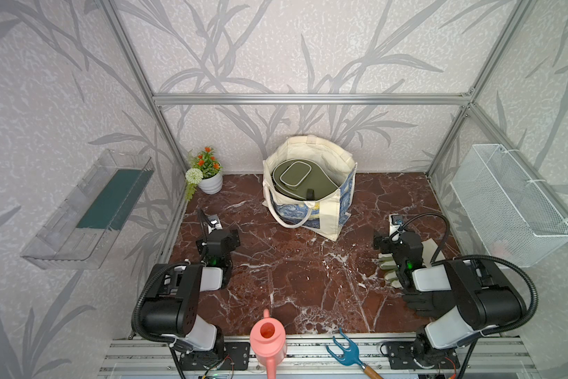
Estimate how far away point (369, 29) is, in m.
0.81
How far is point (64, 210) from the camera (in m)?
0.63
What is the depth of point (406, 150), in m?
1.19
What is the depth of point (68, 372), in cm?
63.9
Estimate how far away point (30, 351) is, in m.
0.55
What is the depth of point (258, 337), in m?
0.68
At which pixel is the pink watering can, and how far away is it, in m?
(268, 345), 0.669 m
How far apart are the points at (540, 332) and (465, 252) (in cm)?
34.4
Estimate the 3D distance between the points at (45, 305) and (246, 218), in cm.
63.0
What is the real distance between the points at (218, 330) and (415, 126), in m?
1.05
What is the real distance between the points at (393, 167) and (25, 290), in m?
1.32
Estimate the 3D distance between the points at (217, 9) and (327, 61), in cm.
37.6
